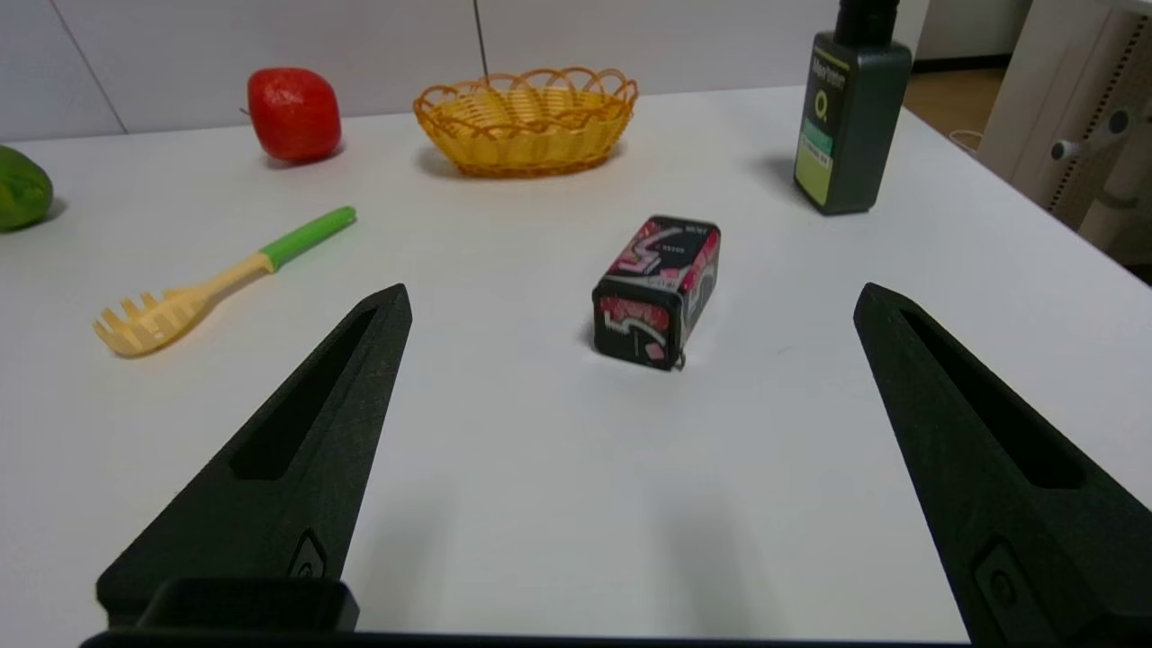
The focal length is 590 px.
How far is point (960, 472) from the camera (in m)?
0.082
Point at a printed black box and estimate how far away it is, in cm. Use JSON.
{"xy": [659, 291], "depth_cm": 25.9}
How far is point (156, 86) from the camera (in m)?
0.607
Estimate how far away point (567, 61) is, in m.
0.590
